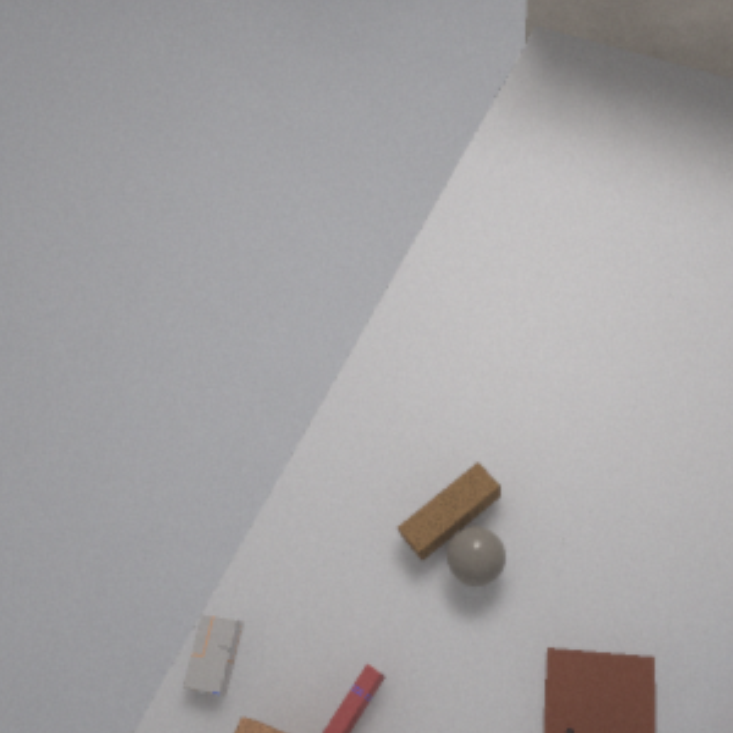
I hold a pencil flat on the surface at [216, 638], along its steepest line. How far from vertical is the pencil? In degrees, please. Roughly 89°
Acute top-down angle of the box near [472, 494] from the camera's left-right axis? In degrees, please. Roughly 37°
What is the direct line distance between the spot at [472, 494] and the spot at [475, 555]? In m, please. Roughly 0.052 m
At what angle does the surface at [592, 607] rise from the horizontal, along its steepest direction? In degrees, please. Roughly 0°
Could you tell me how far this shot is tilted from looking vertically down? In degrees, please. Roughly 29°
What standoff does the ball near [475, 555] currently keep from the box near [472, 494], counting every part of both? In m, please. Roughly 0.007 m
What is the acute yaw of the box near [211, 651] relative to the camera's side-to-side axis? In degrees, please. Roughly 79°
